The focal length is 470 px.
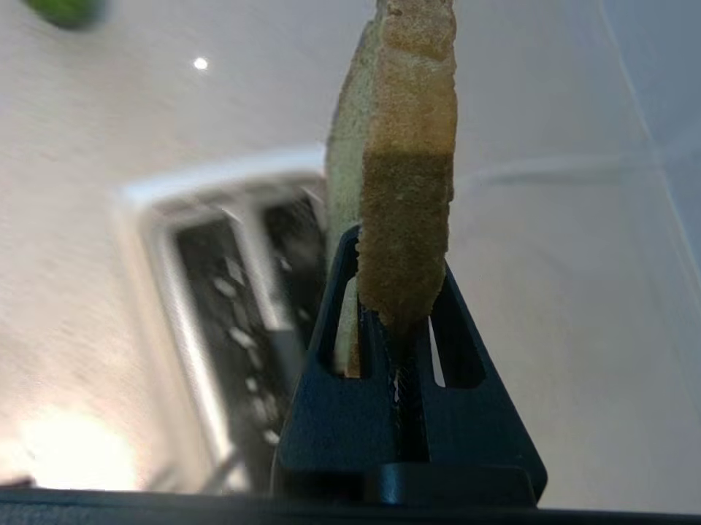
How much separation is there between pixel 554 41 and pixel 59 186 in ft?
1.77

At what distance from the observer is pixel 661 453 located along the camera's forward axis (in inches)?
18.78

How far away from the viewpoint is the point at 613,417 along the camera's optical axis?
0.47 m

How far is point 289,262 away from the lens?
23.0 cm

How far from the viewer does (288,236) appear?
0.23 meters

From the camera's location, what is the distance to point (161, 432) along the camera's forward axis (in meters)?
0.34

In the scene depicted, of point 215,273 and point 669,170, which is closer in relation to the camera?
point 215,273

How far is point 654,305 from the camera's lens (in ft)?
1.70

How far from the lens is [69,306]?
0.34 m

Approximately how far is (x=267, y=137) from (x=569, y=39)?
1.290 feet

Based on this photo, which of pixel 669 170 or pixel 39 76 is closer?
pixel 39 76

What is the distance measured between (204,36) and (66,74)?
0.12 metres

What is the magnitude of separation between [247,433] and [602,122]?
533mm

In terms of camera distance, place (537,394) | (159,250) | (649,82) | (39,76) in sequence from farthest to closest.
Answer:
(649,82), (537,394), (39,76), (159,250)

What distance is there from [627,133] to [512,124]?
0.14 meters

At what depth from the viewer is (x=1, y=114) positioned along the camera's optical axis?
0.35 m

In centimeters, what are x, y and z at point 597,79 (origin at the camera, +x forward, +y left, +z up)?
(55.1, -28.6, 21.2)

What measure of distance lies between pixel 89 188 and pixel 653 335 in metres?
0.56

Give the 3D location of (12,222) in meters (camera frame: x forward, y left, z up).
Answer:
(0.340, 0.249, 0.029)

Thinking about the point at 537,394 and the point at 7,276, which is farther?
the point at 537,394

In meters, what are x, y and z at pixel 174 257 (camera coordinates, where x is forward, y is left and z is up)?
(0.211, 0.080, 0.003)

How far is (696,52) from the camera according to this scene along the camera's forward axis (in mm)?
467

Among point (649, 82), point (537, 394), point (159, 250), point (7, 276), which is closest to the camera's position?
point (159, 250)
